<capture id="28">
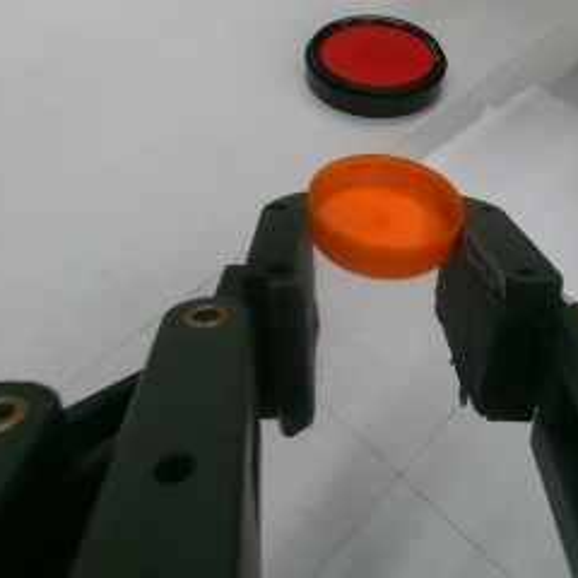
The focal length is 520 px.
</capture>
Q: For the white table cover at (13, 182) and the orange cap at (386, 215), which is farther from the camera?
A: white table cover
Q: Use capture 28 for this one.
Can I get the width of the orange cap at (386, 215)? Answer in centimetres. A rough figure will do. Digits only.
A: 3
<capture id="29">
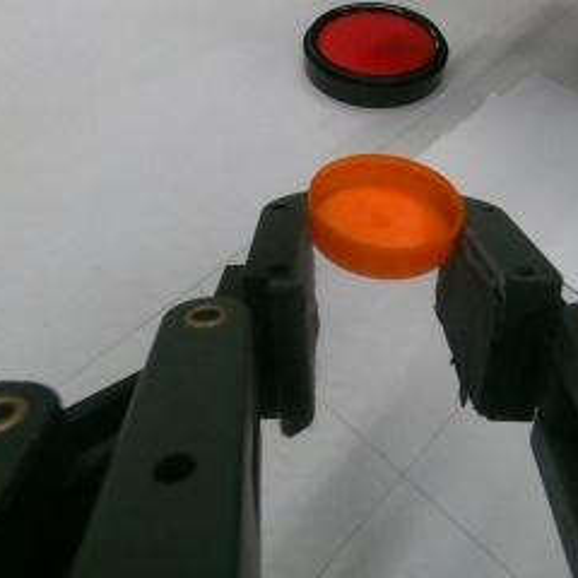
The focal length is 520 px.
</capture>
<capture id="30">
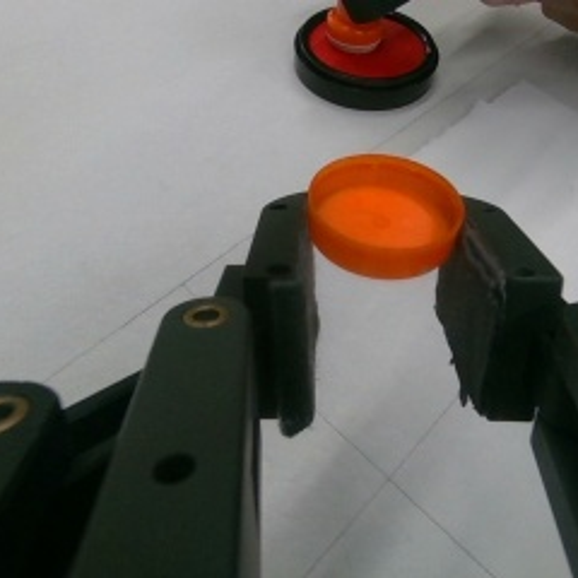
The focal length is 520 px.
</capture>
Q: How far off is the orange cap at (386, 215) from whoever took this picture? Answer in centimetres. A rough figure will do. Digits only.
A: 11
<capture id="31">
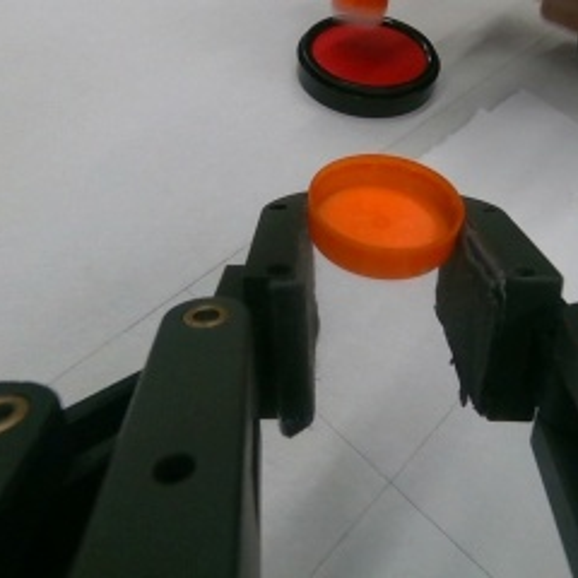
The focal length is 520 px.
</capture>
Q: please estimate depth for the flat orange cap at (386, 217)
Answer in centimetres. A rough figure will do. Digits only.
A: 11
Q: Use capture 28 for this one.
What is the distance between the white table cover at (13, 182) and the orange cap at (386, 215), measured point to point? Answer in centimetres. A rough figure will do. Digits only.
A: 17
